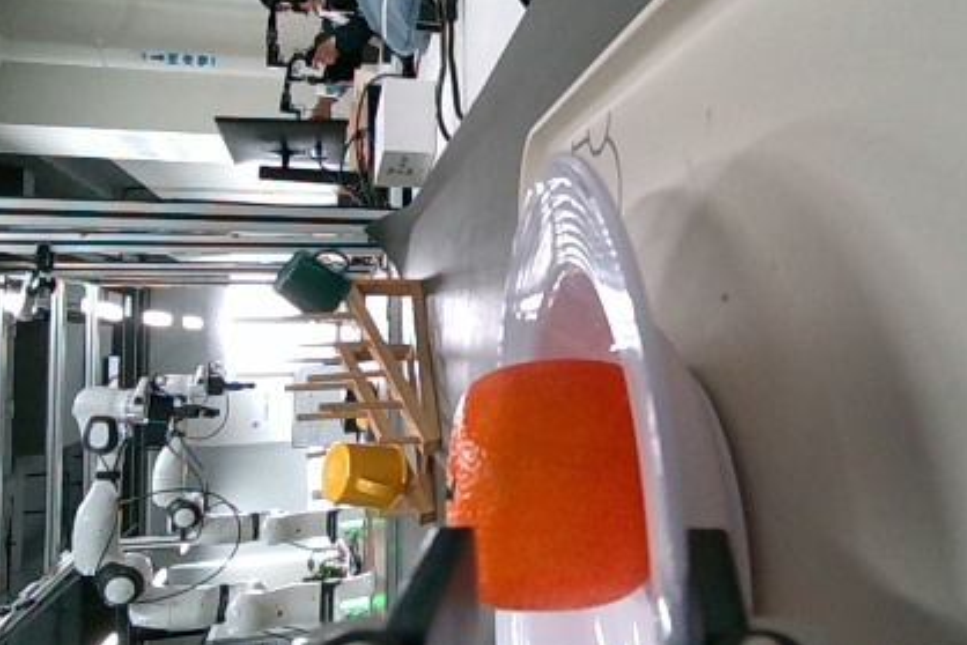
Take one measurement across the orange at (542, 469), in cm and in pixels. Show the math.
Real span ≈ 5.6 cm
Endpoints: (533, 362), (555, 610)
Span in the image = √((555 - 533)² + (610 - 362)²) = 249 px
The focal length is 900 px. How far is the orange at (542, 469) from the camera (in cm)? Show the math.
Depth = focal length · real span / span in the image = 900 · 5.6 / 249 = 20.2 cm
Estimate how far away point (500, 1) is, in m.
0.675
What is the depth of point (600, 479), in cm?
19.6
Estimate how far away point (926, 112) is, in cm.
14.5
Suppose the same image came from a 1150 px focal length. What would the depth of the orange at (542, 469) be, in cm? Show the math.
Depth = focal length · real span / span in the image = 1150 · 5.6 / 249 = 25.9 cm
